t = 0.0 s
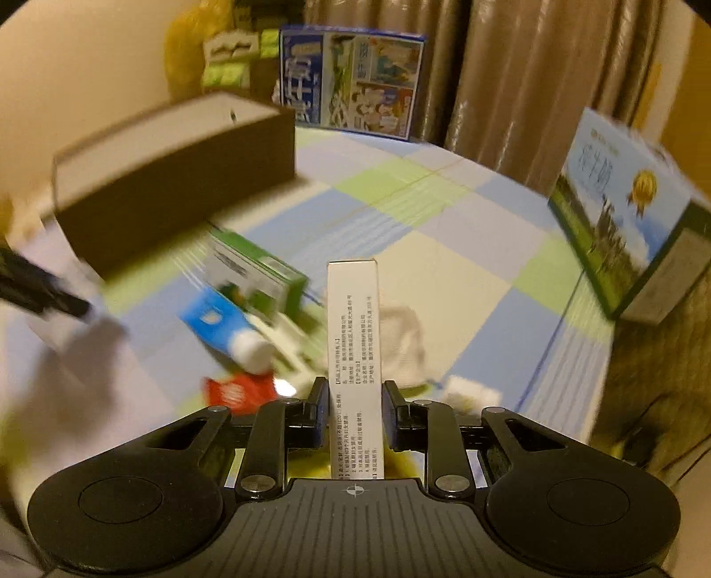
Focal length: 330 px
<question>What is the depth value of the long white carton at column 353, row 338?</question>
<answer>About 5.3 inches</answer>
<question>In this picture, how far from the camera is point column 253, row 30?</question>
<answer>About 51.1 inches</answer>
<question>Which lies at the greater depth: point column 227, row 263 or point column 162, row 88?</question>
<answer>Point column 162, row 88</answer>
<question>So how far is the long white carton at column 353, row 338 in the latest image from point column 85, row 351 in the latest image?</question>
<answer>About 11.7 inches</answer>
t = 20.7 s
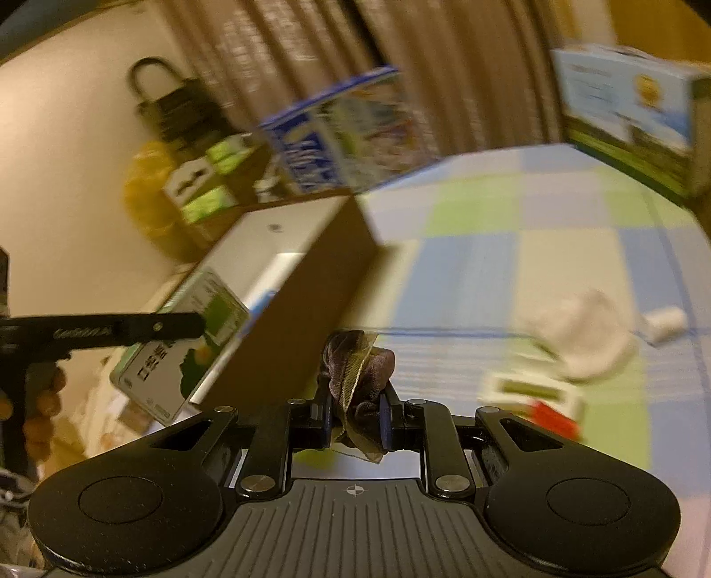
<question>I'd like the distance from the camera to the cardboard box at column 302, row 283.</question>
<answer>About 14.1 inches</answer>
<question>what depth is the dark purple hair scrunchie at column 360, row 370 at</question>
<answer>About 4.8 inches</answer>
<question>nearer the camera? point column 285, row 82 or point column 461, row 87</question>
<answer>Point column 461, row 87</answer>
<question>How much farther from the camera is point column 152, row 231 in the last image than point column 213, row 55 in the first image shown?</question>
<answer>11.2 inches</answer>
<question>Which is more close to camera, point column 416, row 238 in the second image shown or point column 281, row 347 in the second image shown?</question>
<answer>Point column 281, row 347 in the second image shown</answer>
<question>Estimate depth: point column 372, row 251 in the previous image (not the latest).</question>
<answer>About 14.7 inches</answer>
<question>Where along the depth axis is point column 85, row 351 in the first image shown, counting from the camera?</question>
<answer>About 9.7 inches</answer>
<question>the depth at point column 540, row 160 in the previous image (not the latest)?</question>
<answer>About 45.0 inches</answer>
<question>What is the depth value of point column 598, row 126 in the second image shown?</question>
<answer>About 15.1 inches</answer>
